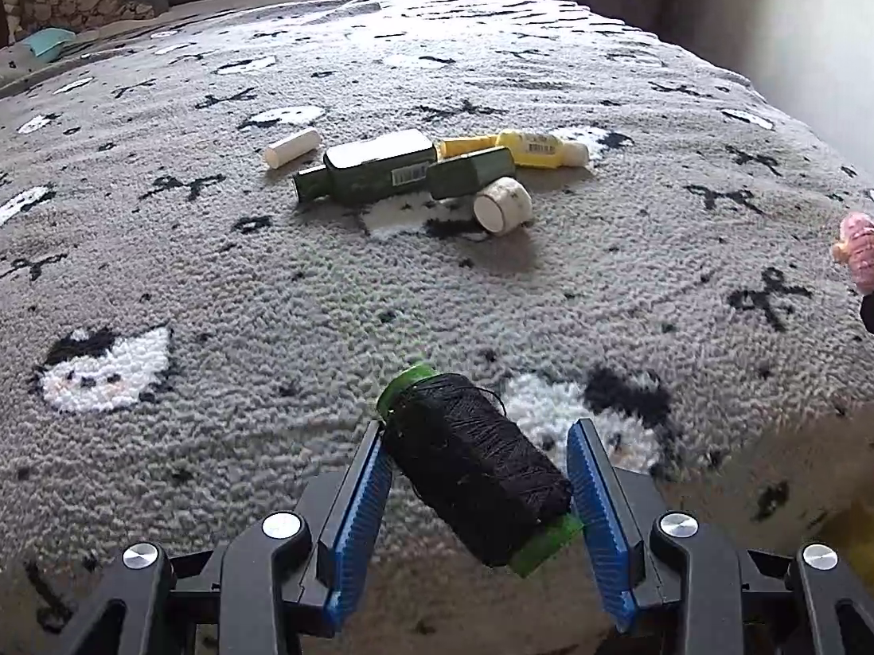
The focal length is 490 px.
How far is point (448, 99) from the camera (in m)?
0.511
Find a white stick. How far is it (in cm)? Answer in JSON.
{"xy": [293, 148], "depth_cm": 38.6}
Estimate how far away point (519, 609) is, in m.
0.197
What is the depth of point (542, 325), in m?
0.265
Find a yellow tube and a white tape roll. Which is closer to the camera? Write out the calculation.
Yellow tube: at (530, 148), depth ≈ 39.3 cm
White tape roll: at (504, 204), depth ≈ 31.4 cm
Comparison: 31.4 < 39.3
Closer to the camera: white tape roll
